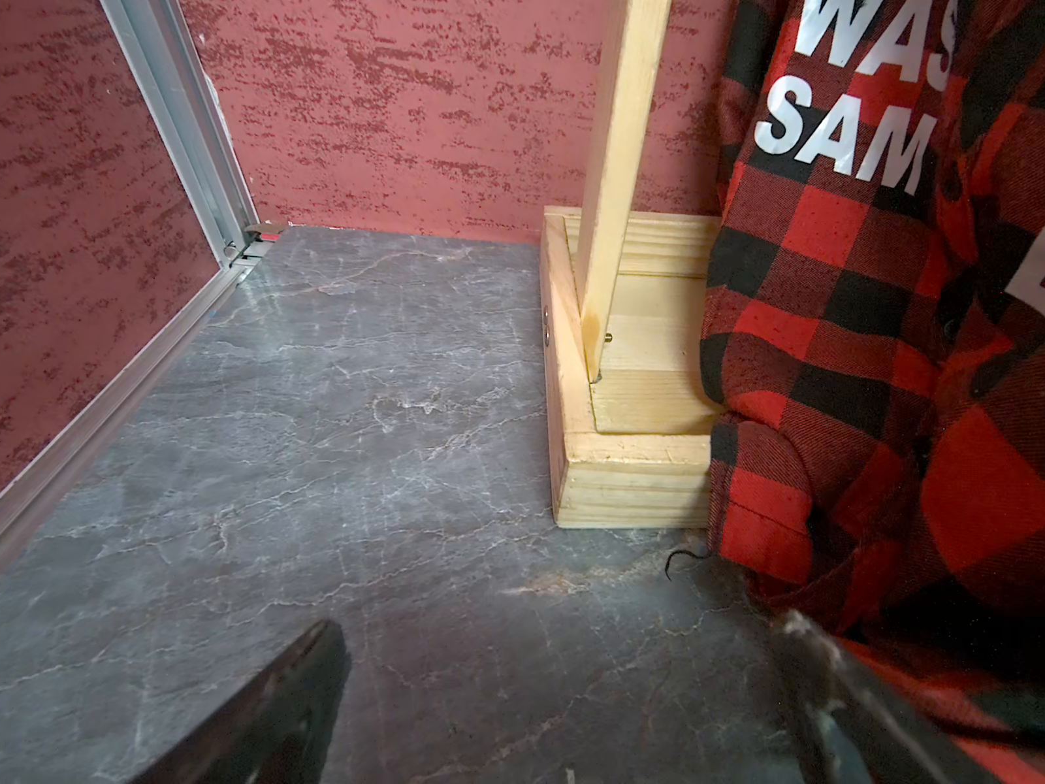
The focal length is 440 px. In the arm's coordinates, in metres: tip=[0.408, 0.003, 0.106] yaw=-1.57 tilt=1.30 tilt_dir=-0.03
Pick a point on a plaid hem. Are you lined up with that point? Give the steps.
Plaid hem: pixel (955, 407)
Where the gripper would land if it went straight down: (534, 745)
Error right in the image ≈ 0.138 m
Error up in the image ≈ 0.072 m
Image right, in the arm's axes = (cos(yaw), sin(yaw)) = (cos(-1.57), sin(-1.57)) = (0.001, -1.000)
Image up, in the arm's axes = (-sin(yaw), cos(yaw)) = (1.000, 0.001)
Move = error right × image right + error up × image up = 0.138 × (0.001, -1.000) + 0.072 × (1.000, 0.001) = (0.072, -0.138) m
Goal = tip + move = (0.408, 0.003) + (0.072, -0.138) = (0.480, -0.135) m
Distance to move = √(0.072² + (-0.138)²) = 0.156 m
Lined up (within 0.02 m)? 0.156 ≥ 0.02, so no
